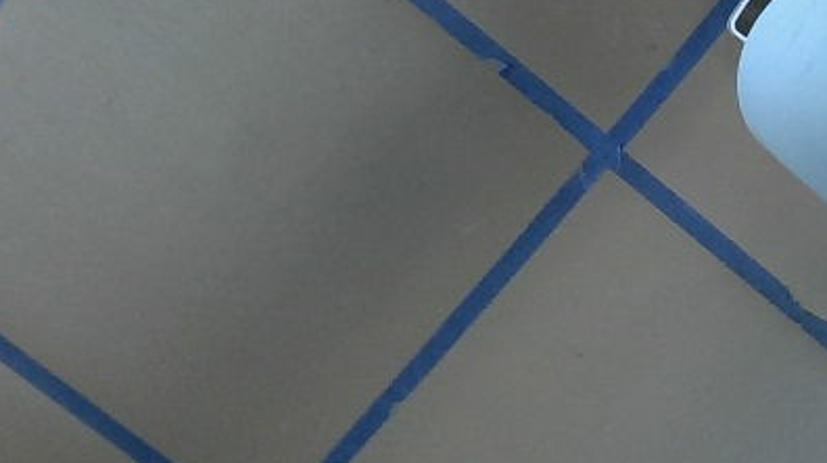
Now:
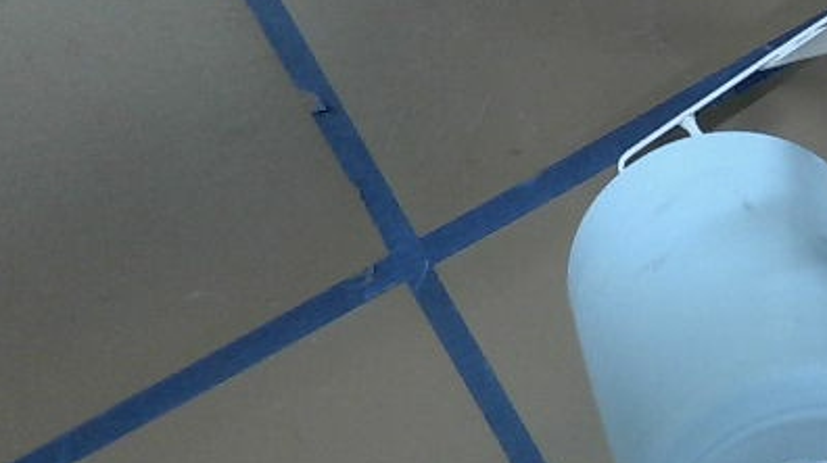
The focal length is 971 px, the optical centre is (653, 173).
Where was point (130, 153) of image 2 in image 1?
[386, 148]
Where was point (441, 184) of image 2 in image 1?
[608, 89]
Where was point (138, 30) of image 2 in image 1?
[357, 60]
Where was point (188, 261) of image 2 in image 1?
[455, 208]
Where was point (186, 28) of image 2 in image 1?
[389, 46]
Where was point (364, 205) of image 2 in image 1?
[560, 124]
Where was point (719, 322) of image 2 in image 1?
out of view
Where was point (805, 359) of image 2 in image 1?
out of view
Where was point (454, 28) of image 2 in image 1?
out of view
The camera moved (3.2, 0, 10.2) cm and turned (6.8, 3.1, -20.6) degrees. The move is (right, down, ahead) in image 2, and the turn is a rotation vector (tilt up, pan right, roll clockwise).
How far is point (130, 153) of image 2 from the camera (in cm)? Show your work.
Same point in image 1: (386, 148)
Lens distortion: small
Corrected for the turn = (386, 148) rotated by (-6.8, -3.1, 20.6) degrees = (336, 158)
Disparity in x = 336 − 130 = 206 px
Pixels from centre = 336 − 653 = -317 px
Depth = (focal length × move right − pixels from centre × move ahead) ÷ disparity = (971 × 3.2 − (-317) × 10.2) ÷ 206 = (3107.2 − (-3233.4)) ÷ 206 = 6340.6 ÷ 206 = 30.8 cm
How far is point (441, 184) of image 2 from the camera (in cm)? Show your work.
Same point in image 1: (608, 89)
Lens distortion: small
Corrected for the turn = (608, 89) rotated by (-6.8, -3.1, 20.6) degrees = (568, 182)
Disparity in x = 568 − 441 = 127 px
Pixels from centre = 568 − 653 = -85 px
Depth = (focal length × move right − pixels from centre × move ahead) ÷ disparity = (971 × 3.2 − (-85) × 10.2) ÷ 127 = (3107.2 − (-867)) ÷ 127 = 3974.2 ÷ 127 = 31.3 cm
